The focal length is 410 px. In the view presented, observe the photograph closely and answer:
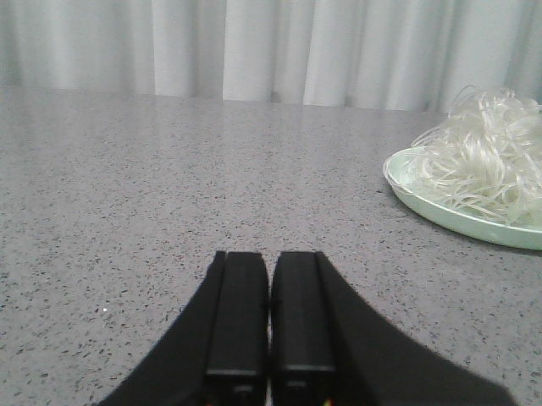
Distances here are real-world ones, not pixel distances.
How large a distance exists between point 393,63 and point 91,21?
495 mm

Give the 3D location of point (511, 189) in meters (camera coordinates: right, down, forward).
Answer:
(0.174, 0.004, 0.304)

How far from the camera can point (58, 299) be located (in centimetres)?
22.8

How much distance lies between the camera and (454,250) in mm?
296

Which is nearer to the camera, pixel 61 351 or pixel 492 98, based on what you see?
pixel 61 351

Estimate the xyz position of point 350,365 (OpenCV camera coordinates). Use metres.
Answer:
(0.013, 0.030, 0.069)

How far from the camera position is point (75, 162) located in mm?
410

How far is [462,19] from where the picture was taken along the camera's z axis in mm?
663

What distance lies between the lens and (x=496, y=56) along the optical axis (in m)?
0.654

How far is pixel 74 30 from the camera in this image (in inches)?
26.77

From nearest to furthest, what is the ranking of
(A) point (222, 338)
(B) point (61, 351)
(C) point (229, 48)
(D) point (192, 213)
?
(A) point (222, 338) → (B) point (61, 351) → (D) point (192, 213) → (C) point (229, 48)

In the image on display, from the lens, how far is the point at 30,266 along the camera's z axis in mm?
253

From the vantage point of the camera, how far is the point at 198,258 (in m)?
0.269

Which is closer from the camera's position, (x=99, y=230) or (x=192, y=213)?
(x=99, y=230)

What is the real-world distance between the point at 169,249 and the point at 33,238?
0.303ft

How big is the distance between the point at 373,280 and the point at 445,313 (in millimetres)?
44

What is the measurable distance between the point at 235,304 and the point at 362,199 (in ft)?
0.953

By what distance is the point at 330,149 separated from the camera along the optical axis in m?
0.488

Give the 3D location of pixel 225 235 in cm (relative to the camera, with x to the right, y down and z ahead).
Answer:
(-3.3, 3.7, 29.7)

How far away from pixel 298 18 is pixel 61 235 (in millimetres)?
526

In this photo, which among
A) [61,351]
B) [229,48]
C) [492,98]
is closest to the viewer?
[61,351]
